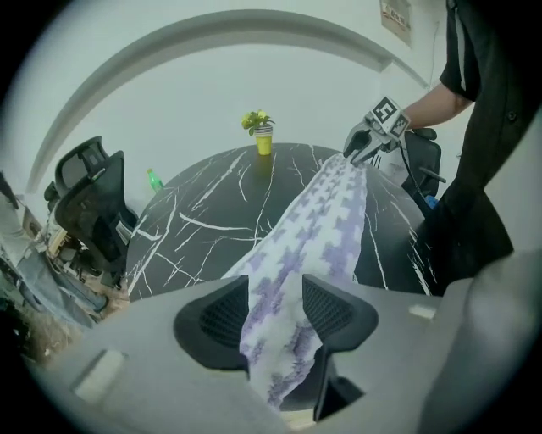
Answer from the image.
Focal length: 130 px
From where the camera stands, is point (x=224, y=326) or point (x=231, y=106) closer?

Point (x=224, y=326)

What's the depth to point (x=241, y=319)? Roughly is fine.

9 cm

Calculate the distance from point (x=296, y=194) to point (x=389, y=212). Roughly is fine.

22 cm

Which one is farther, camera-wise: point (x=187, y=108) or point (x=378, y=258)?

Point (x=187, y=108)

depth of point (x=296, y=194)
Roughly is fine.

29 cm

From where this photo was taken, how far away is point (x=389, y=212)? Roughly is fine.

23 cm

